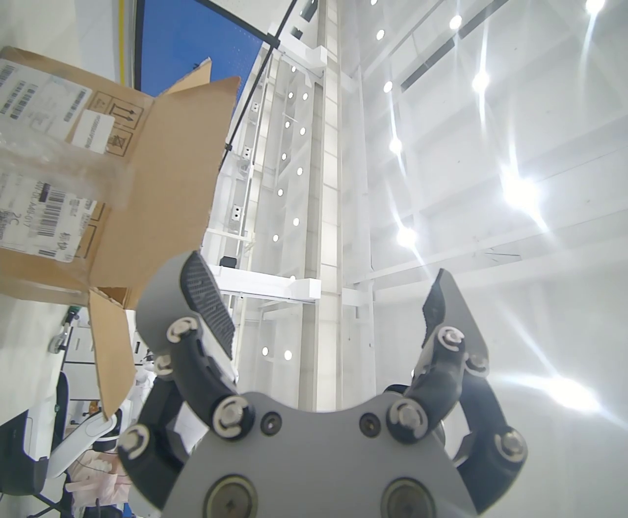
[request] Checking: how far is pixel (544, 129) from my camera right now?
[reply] 2.824 meters
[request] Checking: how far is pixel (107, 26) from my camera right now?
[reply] 1.428 meters
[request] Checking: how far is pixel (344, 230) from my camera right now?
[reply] 5.313 meters
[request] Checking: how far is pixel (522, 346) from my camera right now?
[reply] 2.970 meters
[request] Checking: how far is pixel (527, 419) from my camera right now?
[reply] 2.762 meters
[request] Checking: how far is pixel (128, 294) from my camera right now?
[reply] 0.436 meters
